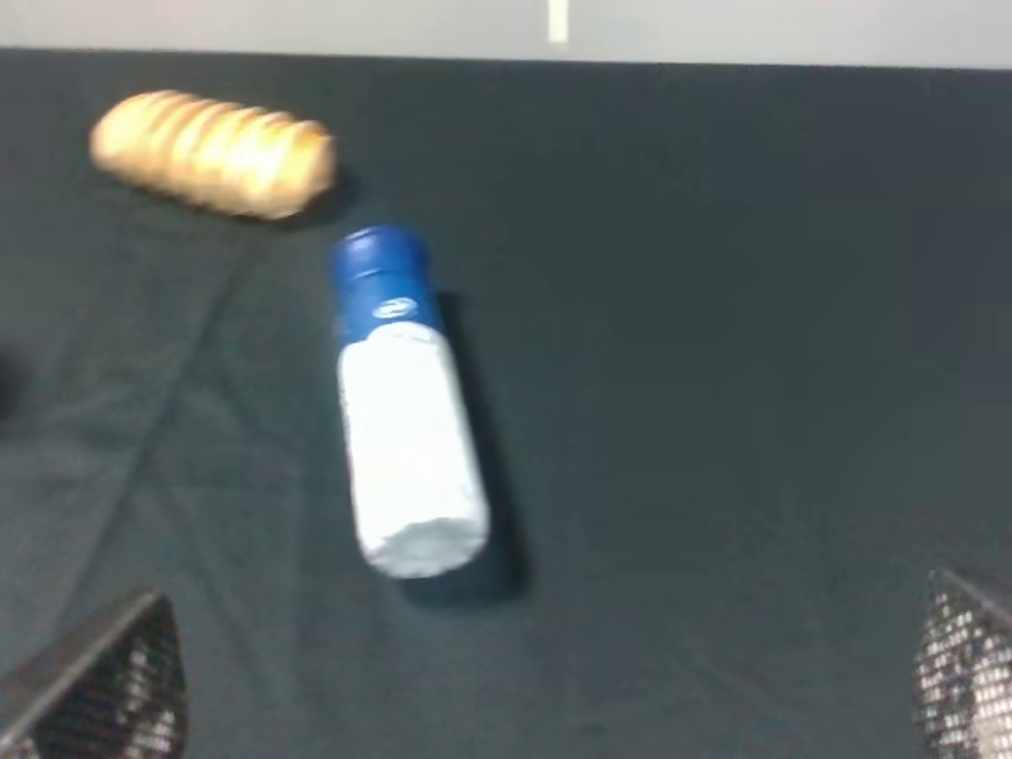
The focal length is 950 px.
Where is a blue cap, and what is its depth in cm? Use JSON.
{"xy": [370, 252], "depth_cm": 44.3}
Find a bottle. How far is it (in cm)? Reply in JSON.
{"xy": [419, 505], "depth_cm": 35.4}
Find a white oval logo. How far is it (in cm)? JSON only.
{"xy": [399, 307], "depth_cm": 42.1}
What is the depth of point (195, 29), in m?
0.679
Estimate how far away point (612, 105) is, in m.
0.613
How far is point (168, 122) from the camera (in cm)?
56.2
